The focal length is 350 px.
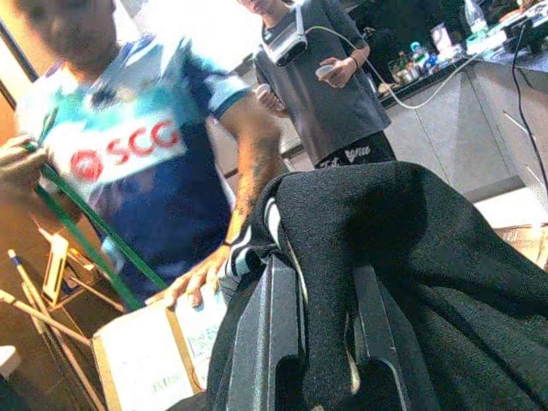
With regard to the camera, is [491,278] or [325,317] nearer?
[325,317]

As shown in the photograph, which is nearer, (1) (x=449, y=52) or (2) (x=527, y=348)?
(2) (x=527, y=348)

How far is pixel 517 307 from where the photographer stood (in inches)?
4.25

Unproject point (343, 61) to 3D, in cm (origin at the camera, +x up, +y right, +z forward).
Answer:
(43.9, 21.9, 107.7)

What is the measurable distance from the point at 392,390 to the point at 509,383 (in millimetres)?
48

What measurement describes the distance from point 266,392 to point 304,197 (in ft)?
0.170

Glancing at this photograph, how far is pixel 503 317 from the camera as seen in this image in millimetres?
106

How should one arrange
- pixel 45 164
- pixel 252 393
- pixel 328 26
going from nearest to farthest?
pixel 252 393
pixel 45 164
pixel 328 26

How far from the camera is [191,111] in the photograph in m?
0.649

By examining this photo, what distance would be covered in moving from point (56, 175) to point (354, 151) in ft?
2.755

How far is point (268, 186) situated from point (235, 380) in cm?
5.7

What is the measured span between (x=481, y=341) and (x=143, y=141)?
0.624 metres

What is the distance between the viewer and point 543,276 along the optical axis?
0.112m

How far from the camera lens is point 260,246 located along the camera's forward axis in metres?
0.102

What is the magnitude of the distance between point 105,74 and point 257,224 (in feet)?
2.096

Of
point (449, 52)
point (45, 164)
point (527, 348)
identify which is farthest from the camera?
point (449, 52)

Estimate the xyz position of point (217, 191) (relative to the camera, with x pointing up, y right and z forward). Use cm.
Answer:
(2.0, -11.7, 70.9)

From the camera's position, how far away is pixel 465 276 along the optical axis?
108 millimetres

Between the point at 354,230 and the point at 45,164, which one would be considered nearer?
the point at 354,230

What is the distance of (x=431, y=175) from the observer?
4.64 inches

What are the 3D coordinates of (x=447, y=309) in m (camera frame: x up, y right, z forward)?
(-0.033, 0.053, 0.105)

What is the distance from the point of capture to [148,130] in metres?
0.626

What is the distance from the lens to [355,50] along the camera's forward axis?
111.8 centimetres
